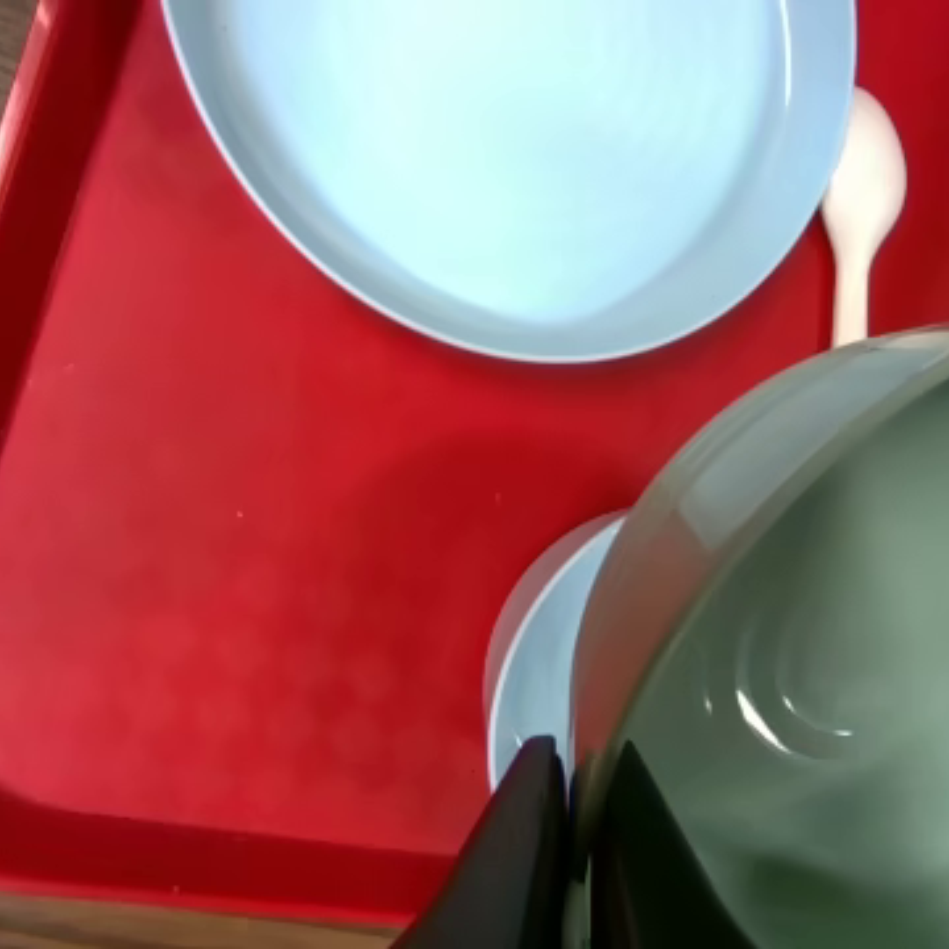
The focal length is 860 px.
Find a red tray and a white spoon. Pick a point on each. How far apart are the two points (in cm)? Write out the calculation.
Red tray: at (230, 496), depth ≈ 21.8 cm
White spoon: at (868, 180), depth ≈ 26.9 cm
Gap across the image ≈ 20.5 cm
Depth gap = 26.9 - 21.8 = 5.1 cm
Straight-line distance = √(gap across the image² + depth gap²) = √(20.5² + 5.1²) = 21.1 cm
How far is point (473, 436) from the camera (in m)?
0.240
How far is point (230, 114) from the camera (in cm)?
20.0
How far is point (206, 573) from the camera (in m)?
0.217
